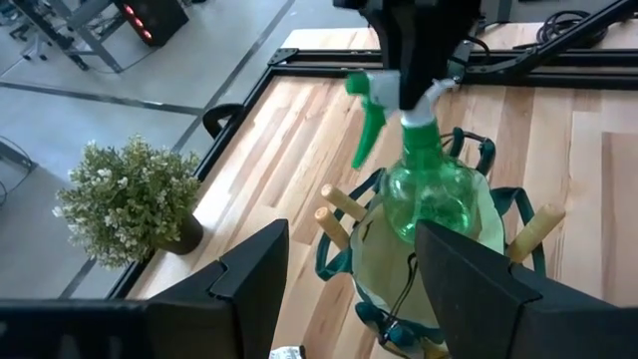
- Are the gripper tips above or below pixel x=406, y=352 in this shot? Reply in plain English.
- In the shot, the gripper tips are above pixel x=406, y=352.
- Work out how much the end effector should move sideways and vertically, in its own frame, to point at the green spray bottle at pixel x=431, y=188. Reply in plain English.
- It's 8.7 cm right and 4.8 cm down in the gripper's frame.
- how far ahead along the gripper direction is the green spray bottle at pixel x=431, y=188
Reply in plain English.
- Around 17.1 cm to go.
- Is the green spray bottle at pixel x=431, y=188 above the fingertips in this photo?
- Yes.
